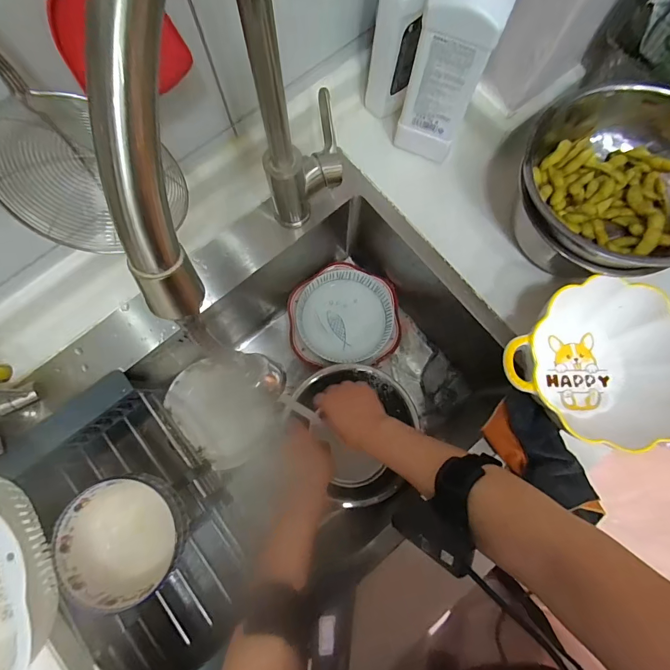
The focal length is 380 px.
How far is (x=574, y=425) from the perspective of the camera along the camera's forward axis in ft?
1.533

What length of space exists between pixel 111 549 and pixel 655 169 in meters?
0.806

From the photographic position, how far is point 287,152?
395 mm

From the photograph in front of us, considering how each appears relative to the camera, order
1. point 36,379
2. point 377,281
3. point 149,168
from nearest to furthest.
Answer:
point 149,168 → point 36,379 → point 377,281

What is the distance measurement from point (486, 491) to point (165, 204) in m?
0.323

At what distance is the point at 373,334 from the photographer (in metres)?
0.643

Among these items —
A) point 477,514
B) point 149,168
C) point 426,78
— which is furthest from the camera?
point 426,78

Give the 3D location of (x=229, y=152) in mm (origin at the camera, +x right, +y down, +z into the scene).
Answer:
(-133, -230, 485)

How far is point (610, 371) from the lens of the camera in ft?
1.575

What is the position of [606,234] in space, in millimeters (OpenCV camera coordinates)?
(315, -117, 445)

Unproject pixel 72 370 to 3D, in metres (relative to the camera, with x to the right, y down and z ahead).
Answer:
(-0.334, 0.045, 0.488)

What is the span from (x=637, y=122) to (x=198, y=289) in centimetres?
54.4

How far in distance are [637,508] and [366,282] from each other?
4.455ft

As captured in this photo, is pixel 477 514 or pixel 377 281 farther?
pixel 377 281

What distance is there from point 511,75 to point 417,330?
15.09 inches

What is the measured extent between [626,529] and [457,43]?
5.297 ft

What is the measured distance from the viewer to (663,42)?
0.406 meters

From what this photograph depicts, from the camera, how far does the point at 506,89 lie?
479 mm

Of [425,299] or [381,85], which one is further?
[425,299]

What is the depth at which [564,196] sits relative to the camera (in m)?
0.449

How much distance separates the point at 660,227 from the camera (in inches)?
16.59

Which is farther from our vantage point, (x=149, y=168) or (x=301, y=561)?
(x=301, y=561)

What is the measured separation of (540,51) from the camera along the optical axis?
422mm
